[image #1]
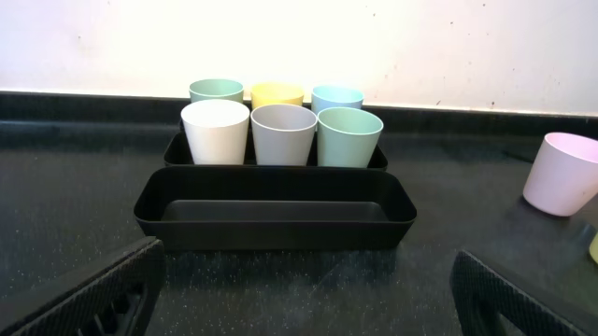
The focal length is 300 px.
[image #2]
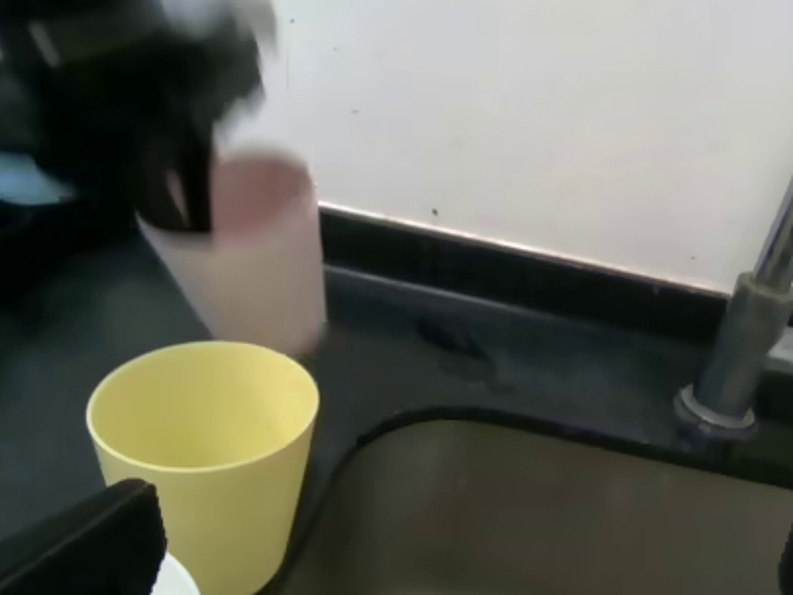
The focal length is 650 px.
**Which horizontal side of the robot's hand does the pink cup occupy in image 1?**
Right.

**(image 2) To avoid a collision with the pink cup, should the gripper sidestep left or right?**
Right.

